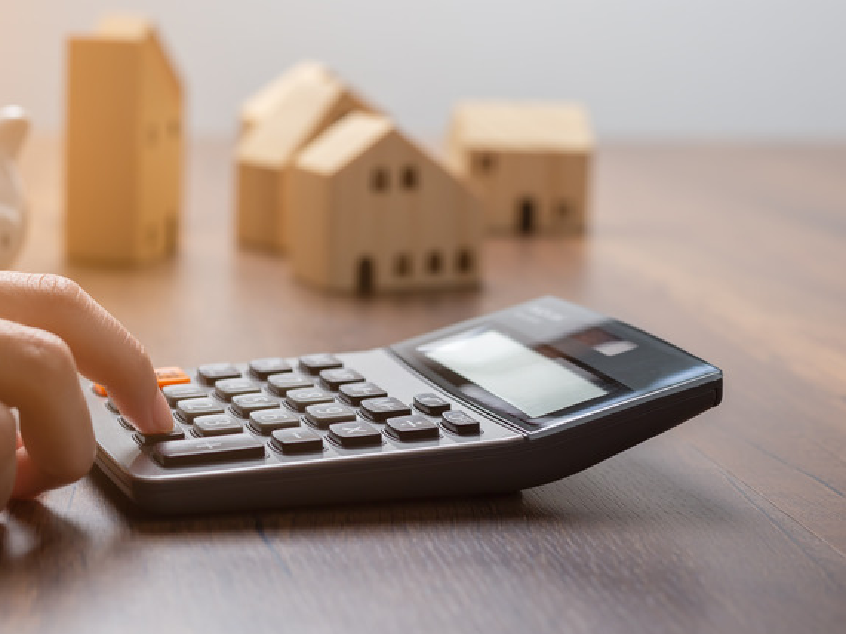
Prompt: how big is the small wooden house model at <123, 144> lengthwise
Measure in centimetres. A rough figure will do.
Response: 11 centimetres

Prompt: Quick question, how long is the calculator (centimetres)? A rough figure will do.
Response: 16 centimetres

Prompt: Which is further into the scene, the small wooden house model at <123, 144> or the calculator?
Response: the small wooden house model

